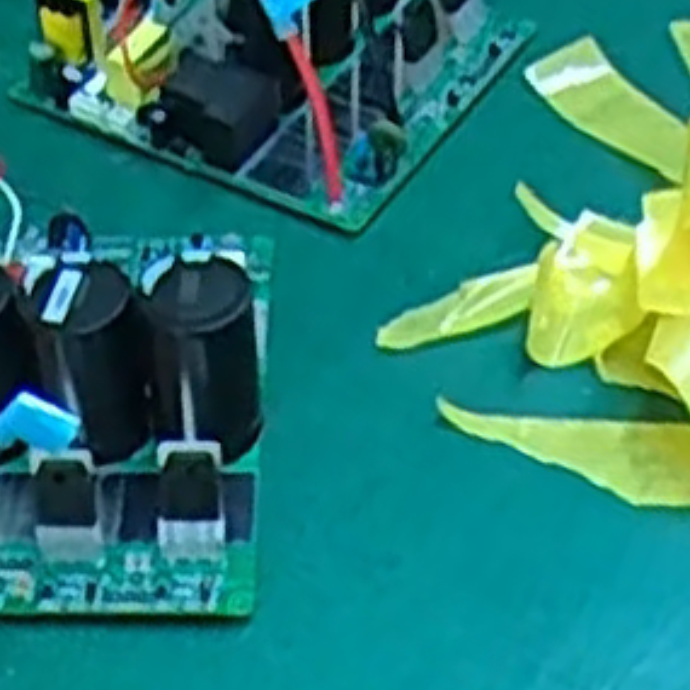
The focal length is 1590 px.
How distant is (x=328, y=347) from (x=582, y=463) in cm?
8.2

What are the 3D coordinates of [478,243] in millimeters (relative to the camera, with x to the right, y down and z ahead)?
(40, -30, 486)

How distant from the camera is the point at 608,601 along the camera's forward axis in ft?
1.315

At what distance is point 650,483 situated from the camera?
16.89 inches

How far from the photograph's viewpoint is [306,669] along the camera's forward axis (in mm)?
388

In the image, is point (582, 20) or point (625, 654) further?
point (582, 20)

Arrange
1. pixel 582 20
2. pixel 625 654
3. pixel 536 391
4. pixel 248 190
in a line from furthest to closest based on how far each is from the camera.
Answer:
pixel 582 20 → pixel 248 190 → pixel 536 391 → pixel 625 654

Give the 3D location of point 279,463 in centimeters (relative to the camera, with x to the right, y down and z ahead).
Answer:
(-1.8, 3.2, 43.3)

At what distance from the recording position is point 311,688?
0.384m

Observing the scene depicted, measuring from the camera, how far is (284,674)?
387mm

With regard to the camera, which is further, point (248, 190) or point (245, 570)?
point (248, 190)

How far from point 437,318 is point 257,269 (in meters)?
0.056

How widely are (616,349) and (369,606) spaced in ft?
0.348

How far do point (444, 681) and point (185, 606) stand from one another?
0.220 feet

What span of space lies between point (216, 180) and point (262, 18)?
52mm

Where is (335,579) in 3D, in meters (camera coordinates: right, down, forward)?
(-0.002, 0.060, 0.407)

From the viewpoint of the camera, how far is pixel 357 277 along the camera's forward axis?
48.4 centimetres

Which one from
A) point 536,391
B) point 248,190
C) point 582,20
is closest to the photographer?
point 536,391

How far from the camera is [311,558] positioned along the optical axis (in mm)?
411

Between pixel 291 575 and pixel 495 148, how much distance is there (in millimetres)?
176

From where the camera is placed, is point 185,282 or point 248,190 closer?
point 185,282

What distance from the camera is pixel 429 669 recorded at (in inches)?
15.28

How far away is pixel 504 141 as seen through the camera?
0.521 m
